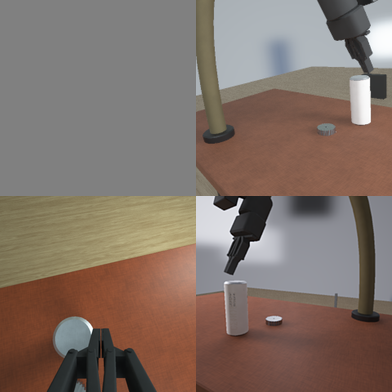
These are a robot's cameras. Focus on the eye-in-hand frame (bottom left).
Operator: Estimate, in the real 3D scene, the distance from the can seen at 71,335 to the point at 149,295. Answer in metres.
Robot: 0.231 meters
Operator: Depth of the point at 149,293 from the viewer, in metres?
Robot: 0.325 meters
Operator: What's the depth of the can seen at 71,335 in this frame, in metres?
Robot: 0.166 meters
